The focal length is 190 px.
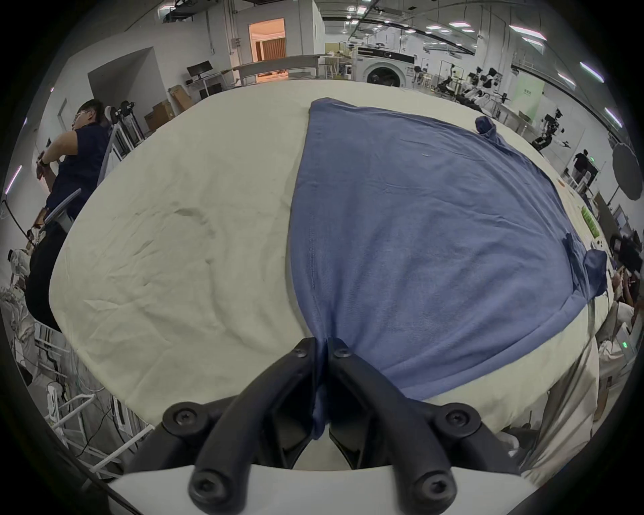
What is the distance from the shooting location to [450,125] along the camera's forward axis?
0.296 metres

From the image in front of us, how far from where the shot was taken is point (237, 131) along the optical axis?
27.9cm

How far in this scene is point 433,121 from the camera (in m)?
0.299

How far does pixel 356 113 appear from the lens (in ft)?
1.003

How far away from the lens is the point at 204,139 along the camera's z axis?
0.909 ft
